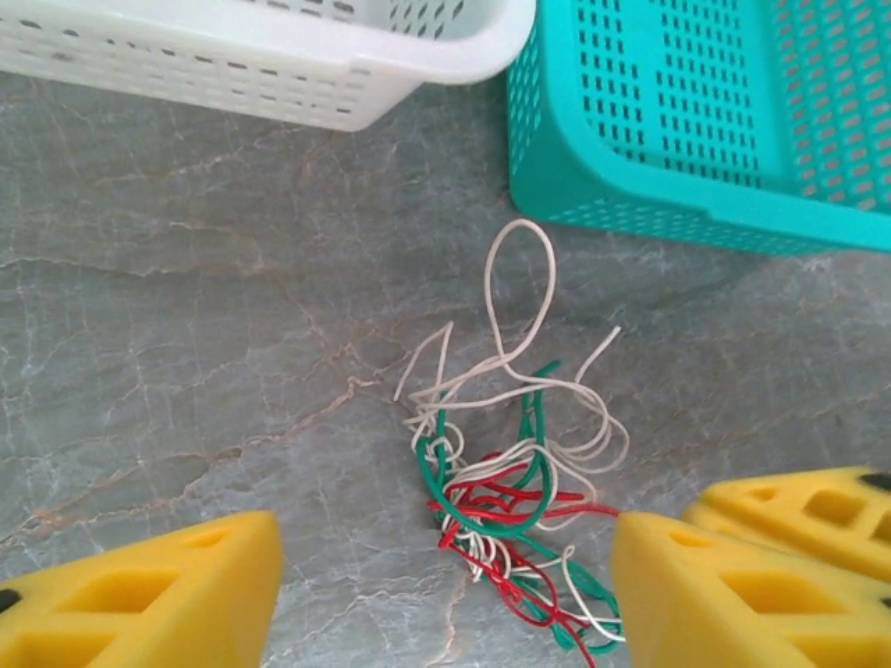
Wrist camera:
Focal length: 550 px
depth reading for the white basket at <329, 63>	15.7 cm
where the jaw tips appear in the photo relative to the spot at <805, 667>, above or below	Above
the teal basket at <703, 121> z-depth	34.3 cm
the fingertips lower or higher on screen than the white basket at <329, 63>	Lower
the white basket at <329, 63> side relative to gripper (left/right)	Left
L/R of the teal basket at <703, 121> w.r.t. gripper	Right
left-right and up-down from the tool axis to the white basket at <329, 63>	Left 3.4 cm, then up 7.4 cm
